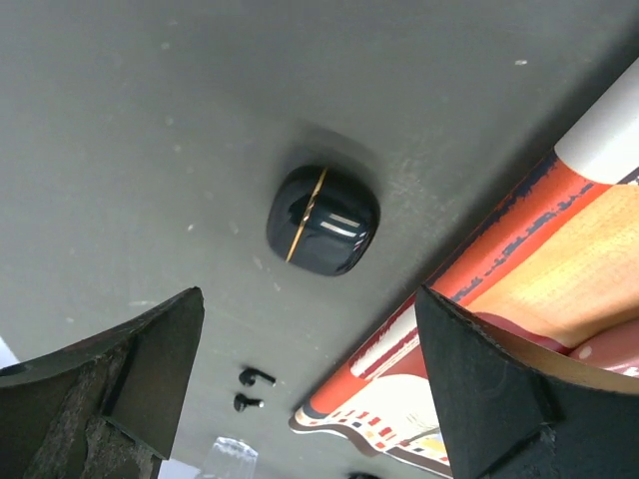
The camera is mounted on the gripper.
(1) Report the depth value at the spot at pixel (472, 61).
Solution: 11.8 centimetres
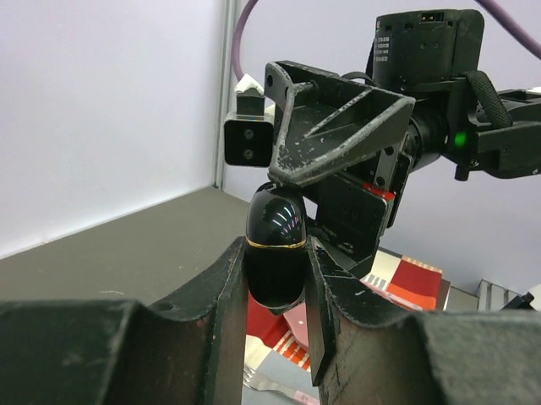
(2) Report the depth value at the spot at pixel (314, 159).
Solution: 13.3 centimetres
